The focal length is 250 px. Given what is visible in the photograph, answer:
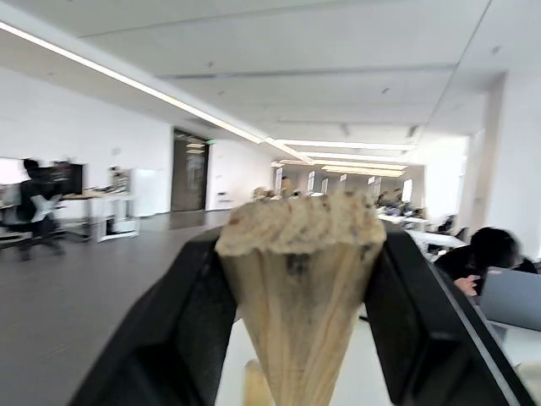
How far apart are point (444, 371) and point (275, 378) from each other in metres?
0.061

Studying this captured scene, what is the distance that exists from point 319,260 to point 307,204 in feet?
0.061

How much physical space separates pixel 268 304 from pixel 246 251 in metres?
0.020

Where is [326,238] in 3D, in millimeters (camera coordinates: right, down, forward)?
(11, 6, 67)

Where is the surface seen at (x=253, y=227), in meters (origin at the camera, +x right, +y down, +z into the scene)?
(-0.009, 0.003, 0.073)

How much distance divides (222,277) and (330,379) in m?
0.060

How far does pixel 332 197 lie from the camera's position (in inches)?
3.05

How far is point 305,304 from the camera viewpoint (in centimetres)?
7.5

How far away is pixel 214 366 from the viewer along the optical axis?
2.64 inches

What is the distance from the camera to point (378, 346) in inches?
2.76

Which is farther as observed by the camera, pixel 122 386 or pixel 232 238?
pixel 232 238

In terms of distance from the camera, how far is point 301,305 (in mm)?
75

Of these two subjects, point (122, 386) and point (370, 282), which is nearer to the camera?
point (122, 386)

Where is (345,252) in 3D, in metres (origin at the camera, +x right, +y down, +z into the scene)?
(0.016, 0.009, 0.066)

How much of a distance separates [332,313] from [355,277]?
15mm

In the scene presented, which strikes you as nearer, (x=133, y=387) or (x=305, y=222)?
(x=133, y=387)

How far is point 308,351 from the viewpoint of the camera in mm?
86

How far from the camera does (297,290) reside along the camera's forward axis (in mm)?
72

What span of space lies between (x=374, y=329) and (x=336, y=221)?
3.2 cm

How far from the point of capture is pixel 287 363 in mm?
89

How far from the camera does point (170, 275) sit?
0.062 m
